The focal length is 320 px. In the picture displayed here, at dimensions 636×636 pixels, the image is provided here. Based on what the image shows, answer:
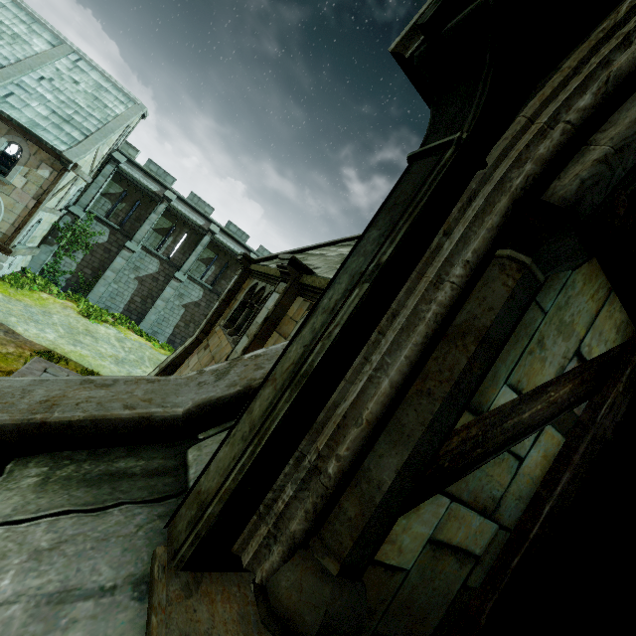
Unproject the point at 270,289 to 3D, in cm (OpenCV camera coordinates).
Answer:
(-126, -75, 846)

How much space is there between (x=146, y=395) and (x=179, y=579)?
1.12 metres

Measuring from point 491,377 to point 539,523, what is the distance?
3.86 feet

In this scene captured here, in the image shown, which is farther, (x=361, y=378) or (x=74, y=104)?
(x=74, y=104)

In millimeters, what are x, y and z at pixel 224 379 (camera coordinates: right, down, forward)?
(-618, 402, 2092)

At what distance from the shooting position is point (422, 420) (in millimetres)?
1072

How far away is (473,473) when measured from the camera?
5.76 feet

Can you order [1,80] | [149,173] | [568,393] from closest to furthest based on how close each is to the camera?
[568,393] < [1,80] < [149,173]

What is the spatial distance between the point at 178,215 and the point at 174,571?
26.3 metres

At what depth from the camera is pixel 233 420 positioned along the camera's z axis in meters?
1.92

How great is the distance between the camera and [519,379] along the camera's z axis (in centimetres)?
168

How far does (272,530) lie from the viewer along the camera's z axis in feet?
3.64

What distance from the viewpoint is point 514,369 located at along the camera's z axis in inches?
64.9

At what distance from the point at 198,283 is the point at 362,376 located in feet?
86.1

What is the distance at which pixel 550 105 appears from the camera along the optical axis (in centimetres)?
120

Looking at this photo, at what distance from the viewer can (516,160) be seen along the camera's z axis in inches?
47.1

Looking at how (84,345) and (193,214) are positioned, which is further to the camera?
(193,214)

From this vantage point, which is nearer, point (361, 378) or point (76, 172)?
point (361, 378)

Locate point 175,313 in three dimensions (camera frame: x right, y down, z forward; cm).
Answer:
(-1115, -35, 2486)

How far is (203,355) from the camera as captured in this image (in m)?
9.65

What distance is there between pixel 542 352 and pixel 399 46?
1750mm

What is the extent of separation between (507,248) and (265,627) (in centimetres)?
144

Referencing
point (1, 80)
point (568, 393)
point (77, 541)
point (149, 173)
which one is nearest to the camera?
point (77, 541)
